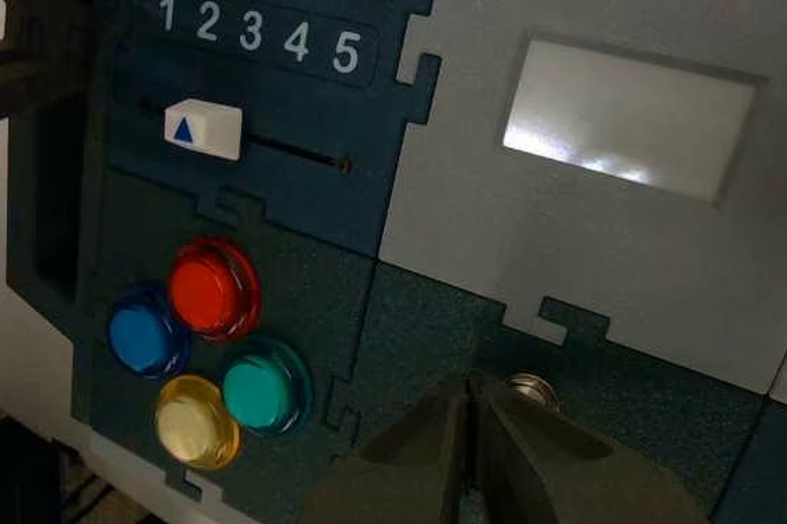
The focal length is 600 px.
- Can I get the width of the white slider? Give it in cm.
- 2.0 cm
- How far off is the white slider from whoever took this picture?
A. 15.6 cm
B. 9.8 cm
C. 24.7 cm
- A.
